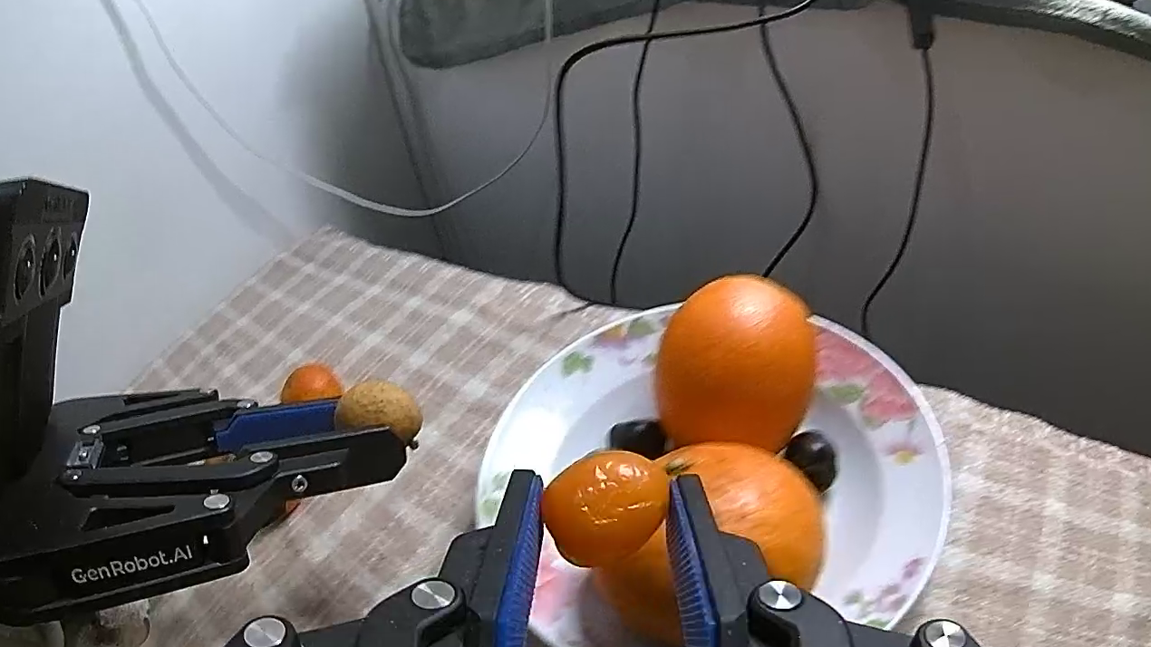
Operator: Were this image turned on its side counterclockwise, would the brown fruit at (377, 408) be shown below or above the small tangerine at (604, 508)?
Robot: below
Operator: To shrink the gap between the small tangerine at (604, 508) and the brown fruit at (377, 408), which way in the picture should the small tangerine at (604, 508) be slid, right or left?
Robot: left
